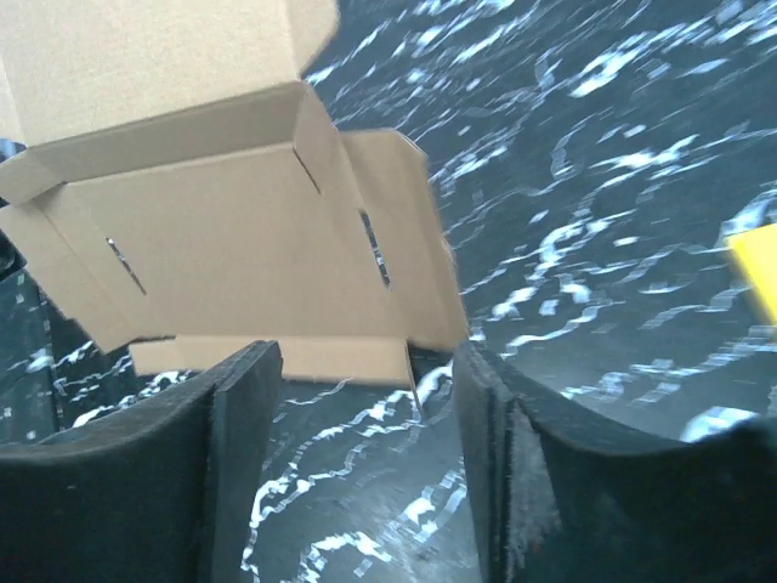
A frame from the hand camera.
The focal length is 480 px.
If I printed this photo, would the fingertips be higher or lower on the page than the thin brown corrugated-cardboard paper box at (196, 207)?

Lower

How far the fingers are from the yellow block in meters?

0.262 m

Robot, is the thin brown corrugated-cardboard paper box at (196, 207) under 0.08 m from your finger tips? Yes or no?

No

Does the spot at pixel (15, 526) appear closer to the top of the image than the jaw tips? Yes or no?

No

